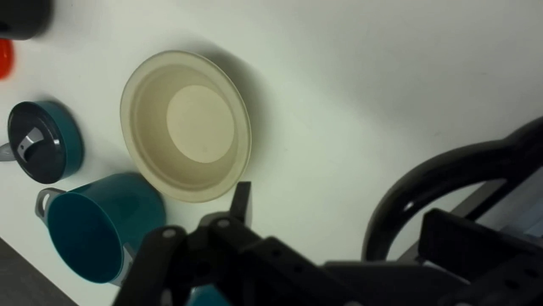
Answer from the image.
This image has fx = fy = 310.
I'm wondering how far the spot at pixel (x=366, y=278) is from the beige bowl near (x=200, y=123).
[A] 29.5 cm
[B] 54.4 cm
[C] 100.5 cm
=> A
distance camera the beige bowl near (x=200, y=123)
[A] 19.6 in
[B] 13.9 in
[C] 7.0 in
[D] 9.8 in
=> B
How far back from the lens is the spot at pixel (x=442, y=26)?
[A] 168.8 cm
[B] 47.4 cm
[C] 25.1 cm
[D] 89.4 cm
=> C
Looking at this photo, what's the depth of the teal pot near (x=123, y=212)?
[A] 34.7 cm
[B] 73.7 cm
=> A
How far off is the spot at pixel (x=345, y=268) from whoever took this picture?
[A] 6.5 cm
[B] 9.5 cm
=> B
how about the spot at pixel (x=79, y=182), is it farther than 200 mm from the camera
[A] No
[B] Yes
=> B
